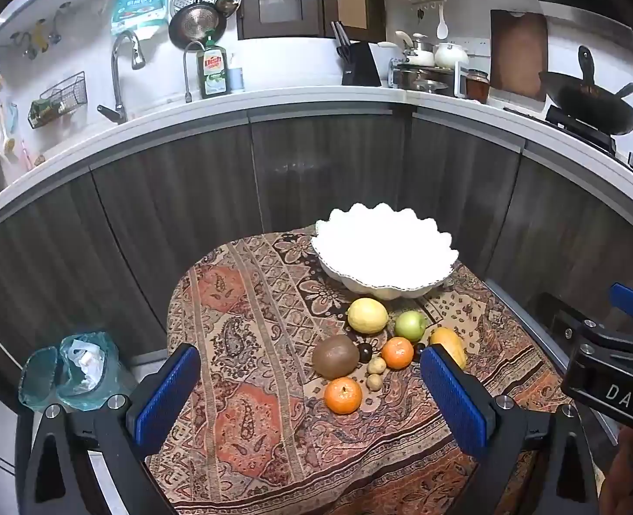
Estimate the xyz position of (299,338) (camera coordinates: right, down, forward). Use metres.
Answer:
(-0.026, 0.126, 0.401)

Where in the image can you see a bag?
(79, 370)

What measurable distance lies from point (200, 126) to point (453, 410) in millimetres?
634

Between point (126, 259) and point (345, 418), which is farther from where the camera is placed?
point (126, 259)

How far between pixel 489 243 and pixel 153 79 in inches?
49.92

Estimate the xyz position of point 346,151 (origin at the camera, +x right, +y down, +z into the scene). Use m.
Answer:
(0.083, -0.289, 0.688)

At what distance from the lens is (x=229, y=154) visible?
1.882ft

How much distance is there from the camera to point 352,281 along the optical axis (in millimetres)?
414

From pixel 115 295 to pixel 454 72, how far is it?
1446 millimetres

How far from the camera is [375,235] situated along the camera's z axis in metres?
0.60

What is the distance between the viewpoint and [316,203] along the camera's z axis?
0.75 metres

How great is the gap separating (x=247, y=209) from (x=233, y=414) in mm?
506

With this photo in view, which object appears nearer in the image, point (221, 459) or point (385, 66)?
point (221, 459)

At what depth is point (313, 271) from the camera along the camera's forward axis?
53.4 centimetres

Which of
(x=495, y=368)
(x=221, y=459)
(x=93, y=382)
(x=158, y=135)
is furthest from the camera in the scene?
(x=93, y=382)

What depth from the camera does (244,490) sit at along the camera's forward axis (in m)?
0.21

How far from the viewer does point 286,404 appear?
31.4 cm

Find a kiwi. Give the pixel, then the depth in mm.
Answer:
(335,355), 332 mm

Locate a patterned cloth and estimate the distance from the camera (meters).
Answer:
(244, 313), 0.445 meters

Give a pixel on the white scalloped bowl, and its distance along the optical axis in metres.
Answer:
(385, 252), 0.567 metres

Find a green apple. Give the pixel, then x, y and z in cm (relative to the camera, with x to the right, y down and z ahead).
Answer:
[410,325], at (14.1, 10.0, 37.3)

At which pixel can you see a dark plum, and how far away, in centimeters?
(364, 351), 36.2 centimeters

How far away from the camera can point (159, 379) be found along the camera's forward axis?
75 mm
